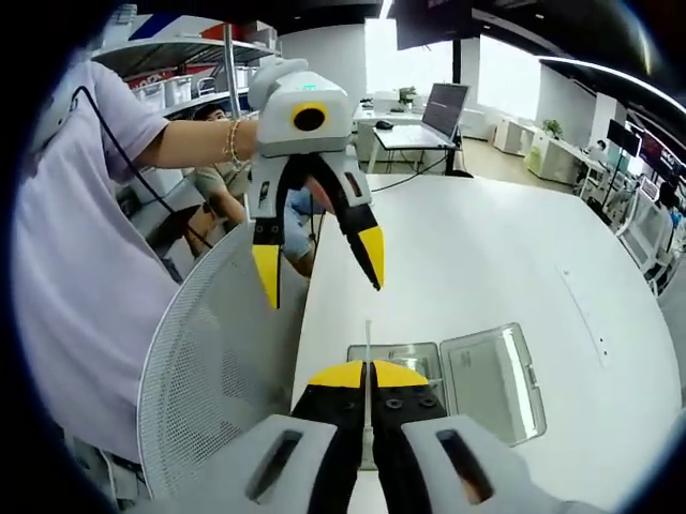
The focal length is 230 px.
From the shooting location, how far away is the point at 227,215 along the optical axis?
979mm

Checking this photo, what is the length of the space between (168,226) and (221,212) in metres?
0.628

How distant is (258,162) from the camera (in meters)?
0.165

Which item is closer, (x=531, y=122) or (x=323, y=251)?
(x=323, y=251)

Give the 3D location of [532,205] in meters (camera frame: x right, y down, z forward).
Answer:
(0.616, -0.198, 0.617)

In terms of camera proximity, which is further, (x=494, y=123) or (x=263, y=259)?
(x=494, y=123)

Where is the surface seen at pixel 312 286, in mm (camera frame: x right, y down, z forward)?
(-87, 48, 408)

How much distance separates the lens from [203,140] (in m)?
0.235

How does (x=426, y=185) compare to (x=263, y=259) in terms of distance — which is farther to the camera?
(x=426, y=185)

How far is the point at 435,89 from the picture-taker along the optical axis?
2.509 feet

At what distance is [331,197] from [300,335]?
0.232 metres

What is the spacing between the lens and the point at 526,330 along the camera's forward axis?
307 millimetres

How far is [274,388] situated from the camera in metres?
0.281

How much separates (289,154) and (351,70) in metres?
4.494

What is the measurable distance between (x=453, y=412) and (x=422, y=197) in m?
0.564

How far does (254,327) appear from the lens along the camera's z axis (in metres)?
0.298

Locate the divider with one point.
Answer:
(368, 353)

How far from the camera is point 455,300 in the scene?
1.211ft
